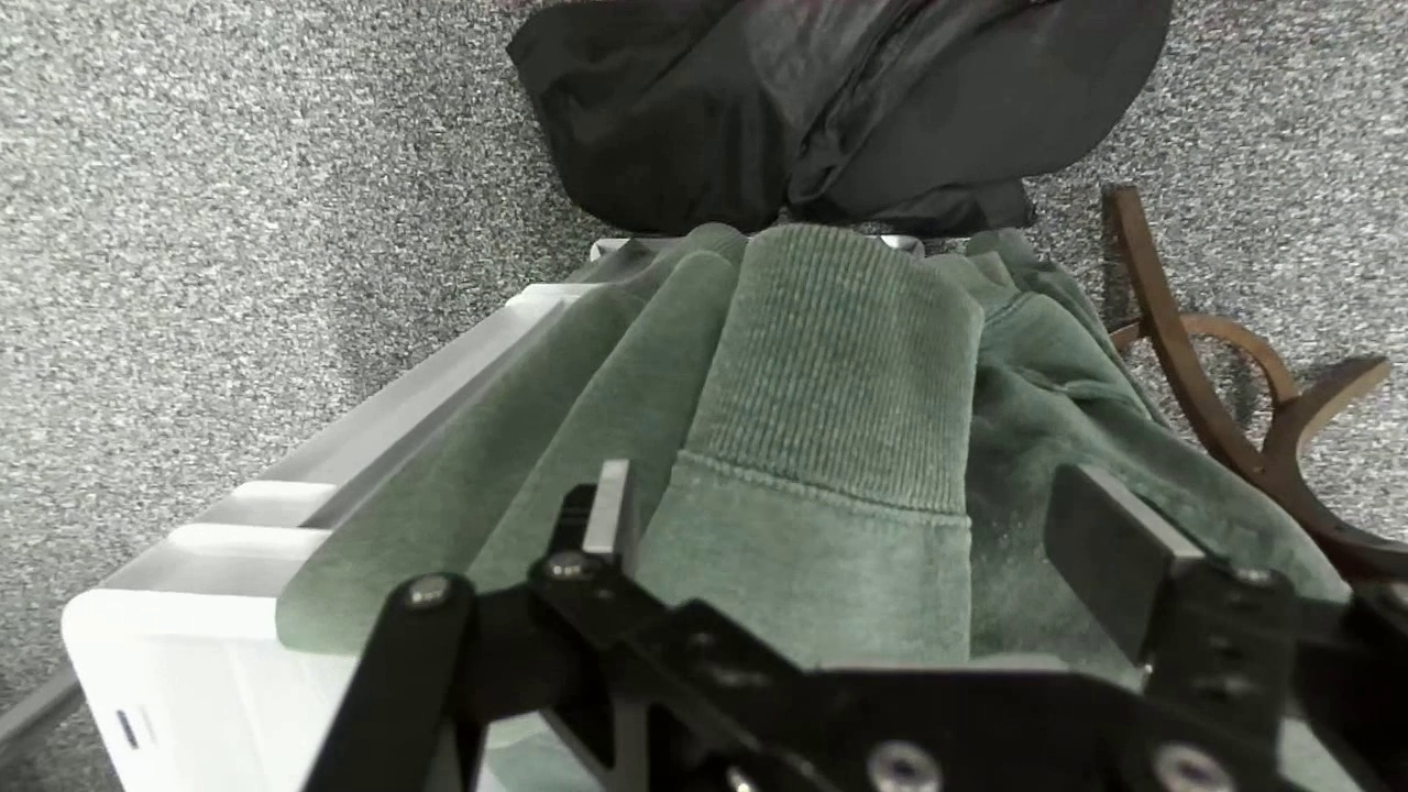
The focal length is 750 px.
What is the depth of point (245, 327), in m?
1.01
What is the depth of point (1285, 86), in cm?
78.7
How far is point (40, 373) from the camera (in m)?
1.07
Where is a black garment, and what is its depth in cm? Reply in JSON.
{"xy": [858, 111], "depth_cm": 66.4}
